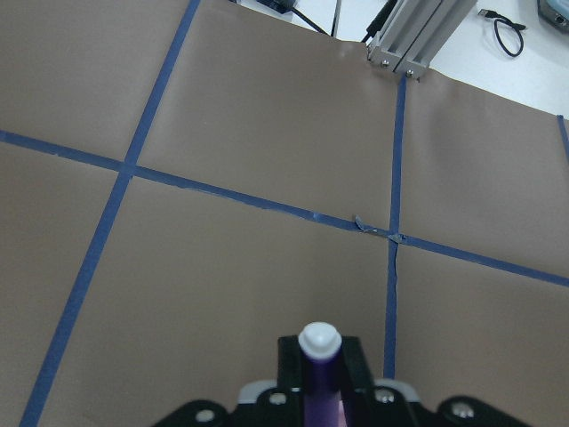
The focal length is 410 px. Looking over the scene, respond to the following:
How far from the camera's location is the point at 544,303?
405 mm

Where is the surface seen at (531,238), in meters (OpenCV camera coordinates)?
(0.259, 0.025, 0.436)

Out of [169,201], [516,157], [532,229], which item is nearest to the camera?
[169,201]

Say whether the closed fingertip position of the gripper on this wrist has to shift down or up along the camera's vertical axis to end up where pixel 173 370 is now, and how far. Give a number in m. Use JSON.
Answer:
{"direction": "down", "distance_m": 0.052}

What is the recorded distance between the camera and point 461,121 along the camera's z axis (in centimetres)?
48.3

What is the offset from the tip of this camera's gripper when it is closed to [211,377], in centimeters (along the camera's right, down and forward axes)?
(-6.7, 5.9, 13.4)

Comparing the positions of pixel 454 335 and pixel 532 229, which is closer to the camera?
pixel 454 335

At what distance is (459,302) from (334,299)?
4.83 inches

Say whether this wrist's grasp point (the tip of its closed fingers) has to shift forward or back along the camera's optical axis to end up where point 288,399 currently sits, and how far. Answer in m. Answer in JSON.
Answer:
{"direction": "back", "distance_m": 0.048}

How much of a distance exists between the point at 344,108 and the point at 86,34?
263 mm

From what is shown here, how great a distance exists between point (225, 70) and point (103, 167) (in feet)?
0.52

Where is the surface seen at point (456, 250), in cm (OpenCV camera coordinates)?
(16.6, 3.4, 40.3)

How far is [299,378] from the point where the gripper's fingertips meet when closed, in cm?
3.9

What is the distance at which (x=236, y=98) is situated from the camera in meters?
0.41

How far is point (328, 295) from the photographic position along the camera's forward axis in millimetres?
346

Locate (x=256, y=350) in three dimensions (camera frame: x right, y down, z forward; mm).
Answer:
(-23, 102, 311)

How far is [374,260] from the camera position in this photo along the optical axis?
1.223ft

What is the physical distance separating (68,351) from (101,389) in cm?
3.4

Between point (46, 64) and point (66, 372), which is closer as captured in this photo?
point (66, 372)

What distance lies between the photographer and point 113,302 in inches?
11.72

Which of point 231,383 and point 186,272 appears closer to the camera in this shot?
point 231,383

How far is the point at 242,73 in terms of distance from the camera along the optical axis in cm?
42.2

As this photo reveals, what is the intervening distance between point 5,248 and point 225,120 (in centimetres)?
20.7

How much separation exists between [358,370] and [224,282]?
0.694ft

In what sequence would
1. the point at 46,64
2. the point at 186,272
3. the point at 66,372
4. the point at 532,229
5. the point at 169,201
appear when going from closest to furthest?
the point at 66,372, the point at 186,272, the point at 169,201, the point at 46,64, the point at 532,229

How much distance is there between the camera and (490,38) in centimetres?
70.3

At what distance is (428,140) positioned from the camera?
0.46 meters
